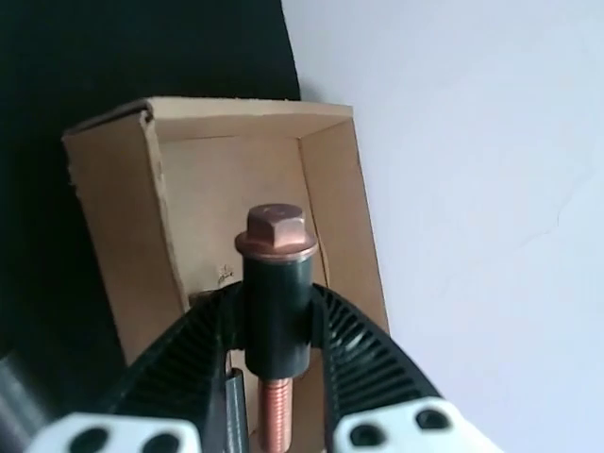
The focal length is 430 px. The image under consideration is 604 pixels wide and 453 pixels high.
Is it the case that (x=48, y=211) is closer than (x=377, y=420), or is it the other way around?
(x=377, y=420)

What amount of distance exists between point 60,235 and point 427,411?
0.159 metres

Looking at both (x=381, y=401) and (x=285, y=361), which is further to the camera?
(x=285, y=361)

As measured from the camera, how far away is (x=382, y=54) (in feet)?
0.845

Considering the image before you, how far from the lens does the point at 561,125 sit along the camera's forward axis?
0.226m

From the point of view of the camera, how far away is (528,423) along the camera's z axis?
273 millimetres

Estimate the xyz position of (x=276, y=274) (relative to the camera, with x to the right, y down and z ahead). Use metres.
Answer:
(-0.006, 0.015, 0.116)

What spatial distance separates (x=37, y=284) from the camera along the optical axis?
0.548 feet

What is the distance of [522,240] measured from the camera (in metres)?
0.248

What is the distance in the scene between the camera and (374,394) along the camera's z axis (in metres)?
0.088

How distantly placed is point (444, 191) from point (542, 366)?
4.78 inches

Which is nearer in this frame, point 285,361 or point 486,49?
point 285,361

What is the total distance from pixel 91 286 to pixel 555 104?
0.245 meters

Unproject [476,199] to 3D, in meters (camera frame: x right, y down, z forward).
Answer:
(0.104, -0.012, 0.253)

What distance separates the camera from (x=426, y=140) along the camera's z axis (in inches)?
10.15

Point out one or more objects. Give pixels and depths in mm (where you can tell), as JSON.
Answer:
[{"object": "copper held bolt", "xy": [275, 232]}, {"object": "black held sleeve", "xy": [277, 330], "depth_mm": 121}]

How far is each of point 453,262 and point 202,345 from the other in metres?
0.204

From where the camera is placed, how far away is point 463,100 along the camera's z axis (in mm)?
244
